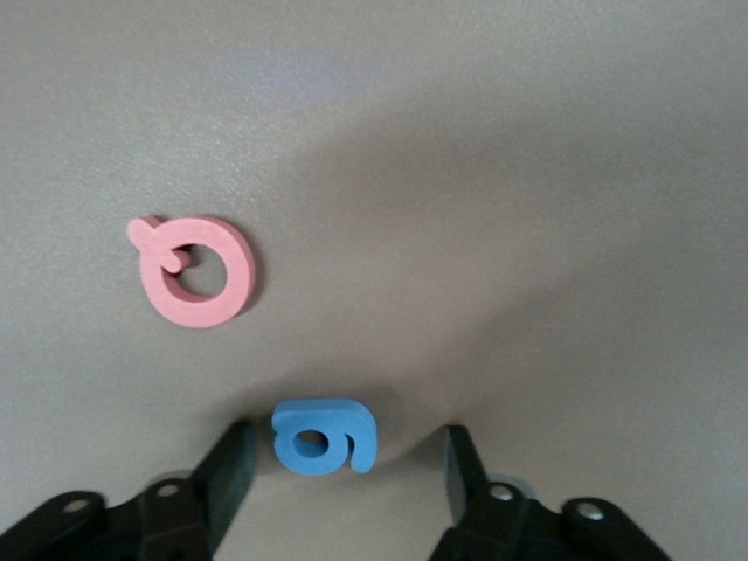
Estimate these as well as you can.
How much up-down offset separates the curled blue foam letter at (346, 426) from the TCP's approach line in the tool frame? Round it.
2 centimeters up
